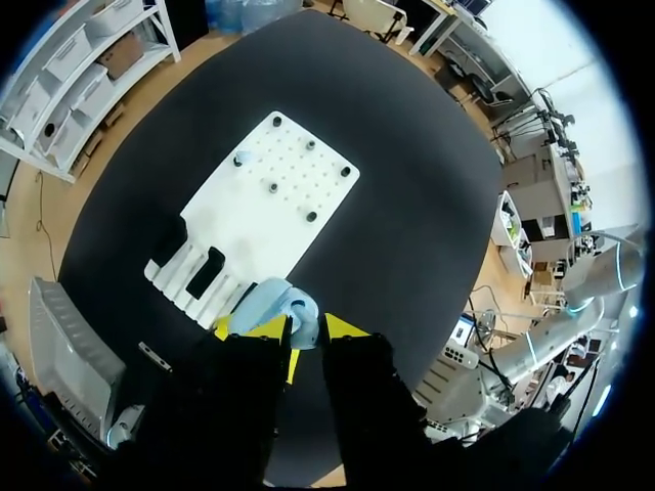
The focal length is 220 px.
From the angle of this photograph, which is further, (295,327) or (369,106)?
(369,106)

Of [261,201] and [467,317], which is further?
[467,317]

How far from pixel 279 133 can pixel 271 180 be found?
0.074m

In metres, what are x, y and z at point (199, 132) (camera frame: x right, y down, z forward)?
(-0.169, -0.156, 0.257)

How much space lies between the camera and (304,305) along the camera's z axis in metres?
0.123

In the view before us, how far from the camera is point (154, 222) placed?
236mm

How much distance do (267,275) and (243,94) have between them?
28.0 cm

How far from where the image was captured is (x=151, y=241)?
9.19 inches

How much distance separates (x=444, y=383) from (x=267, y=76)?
0.801 meters

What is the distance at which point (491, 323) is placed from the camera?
40.85 inches

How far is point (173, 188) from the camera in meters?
0.245

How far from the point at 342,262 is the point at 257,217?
124 millimetres

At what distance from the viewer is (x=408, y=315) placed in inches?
11.89

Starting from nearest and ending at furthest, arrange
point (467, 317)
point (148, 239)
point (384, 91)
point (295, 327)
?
1. point (295, 327)
2. point (148, 239)
3. point (384, 91)
4. point (467, 317)

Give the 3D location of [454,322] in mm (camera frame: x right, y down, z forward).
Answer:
(266, 159, 325)

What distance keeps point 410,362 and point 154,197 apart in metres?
0.475

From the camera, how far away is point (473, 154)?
374 mm

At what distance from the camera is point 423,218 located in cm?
32.1

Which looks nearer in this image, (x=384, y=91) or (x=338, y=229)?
(x=338, y=229)

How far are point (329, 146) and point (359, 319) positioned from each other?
0.249 metres

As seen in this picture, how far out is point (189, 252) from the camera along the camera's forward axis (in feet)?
0.786

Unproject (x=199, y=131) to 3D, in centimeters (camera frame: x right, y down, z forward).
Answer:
(-16.9, -15.8, 25.7)

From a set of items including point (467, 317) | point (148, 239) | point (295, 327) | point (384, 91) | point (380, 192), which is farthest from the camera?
point (467, 317)
